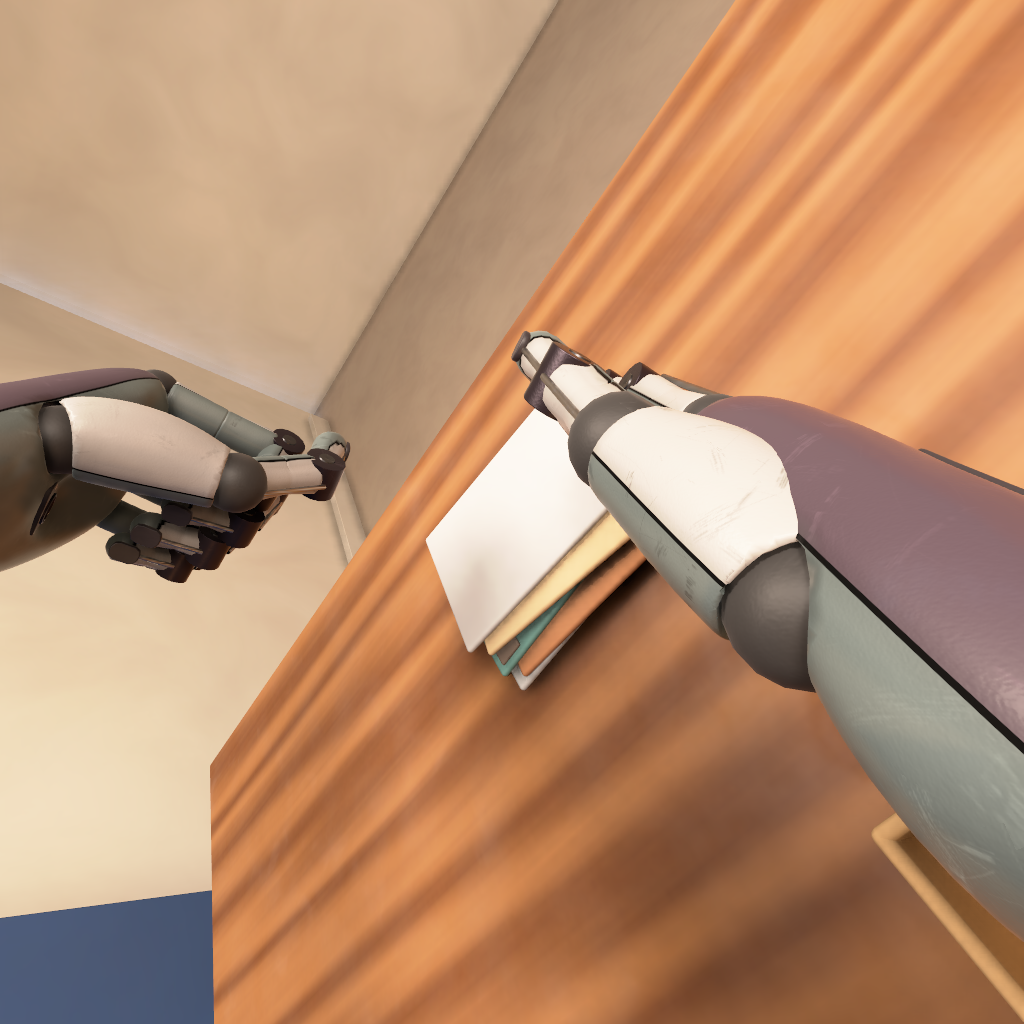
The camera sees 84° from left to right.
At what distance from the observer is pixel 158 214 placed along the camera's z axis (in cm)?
219.5

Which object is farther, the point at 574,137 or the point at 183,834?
the point at 574,137

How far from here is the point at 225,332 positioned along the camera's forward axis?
2.539 m

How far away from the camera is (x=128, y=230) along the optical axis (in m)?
2.189

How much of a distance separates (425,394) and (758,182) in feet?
6.288

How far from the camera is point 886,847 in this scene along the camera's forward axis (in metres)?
0.121

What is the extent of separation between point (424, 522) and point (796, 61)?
342 millimetres

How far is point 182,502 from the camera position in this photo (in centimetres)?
22.0

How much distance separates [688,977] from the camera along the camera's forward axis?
0.673 ft

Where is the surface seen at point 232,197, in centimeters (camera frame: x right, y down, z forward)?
(-110.5, -124.3, 225.3)

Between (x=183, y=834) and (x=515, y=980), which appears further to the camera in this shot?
(x=183, y=834)

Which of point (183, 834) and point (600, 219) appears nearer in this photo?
point (600, 219)

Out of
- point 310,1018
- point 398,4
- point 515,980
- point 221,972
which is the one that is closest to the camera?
point 515,980

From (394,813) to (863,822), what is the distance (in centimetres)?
26.3

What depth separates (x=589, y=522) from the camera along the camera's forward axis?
0.881 ft

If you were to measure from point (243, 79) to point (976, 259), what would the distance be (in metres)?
2.622

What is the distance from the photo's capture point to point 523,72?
7.619 ft

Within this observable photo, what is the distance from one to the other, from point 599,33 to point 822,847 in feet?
8.282

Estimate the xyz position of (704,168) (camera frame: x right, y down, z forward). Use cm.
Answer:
(10.7, -19.1, 31.7)

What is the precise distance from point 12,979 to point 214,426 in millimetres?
773

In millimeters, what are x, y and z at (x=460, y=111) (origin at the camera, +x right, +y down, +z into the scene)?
(-215, -1670, 2377)

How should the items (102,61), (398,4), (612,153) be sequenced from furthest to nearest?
(398,4) → (102,61) → (612,153)

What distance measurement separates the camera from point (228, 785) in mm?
533
